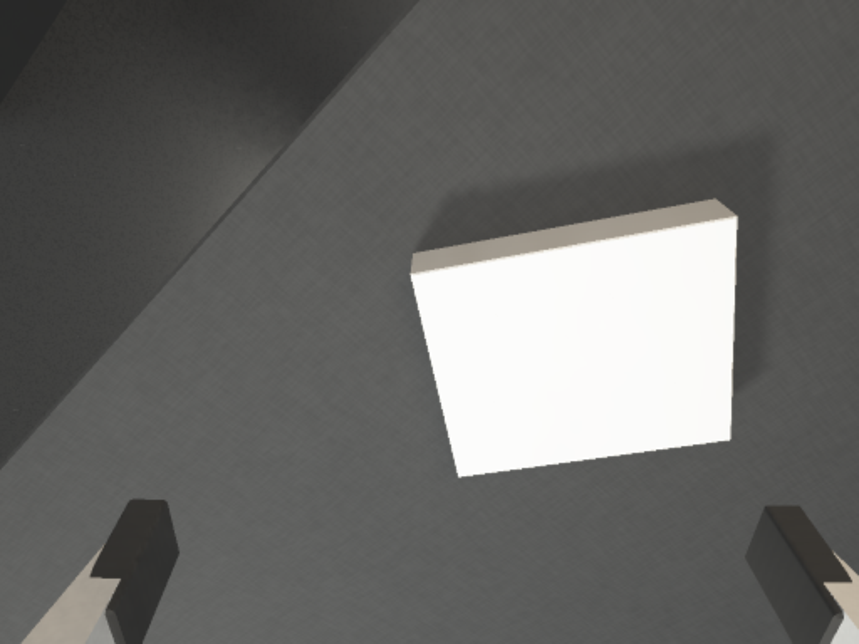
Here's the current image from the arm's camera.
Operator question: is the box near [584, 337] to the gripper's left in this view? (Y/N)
N
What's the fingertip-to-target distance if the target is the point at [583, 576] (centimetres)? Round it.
34
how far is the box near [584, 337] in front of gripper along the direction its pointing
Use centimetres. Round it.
17
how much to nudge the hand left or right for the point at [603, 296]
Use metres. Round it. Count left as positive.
-0.07
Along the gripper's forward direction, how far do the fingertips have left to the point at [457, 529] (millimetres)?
199
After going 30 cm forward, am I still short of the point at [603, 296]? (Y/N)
N
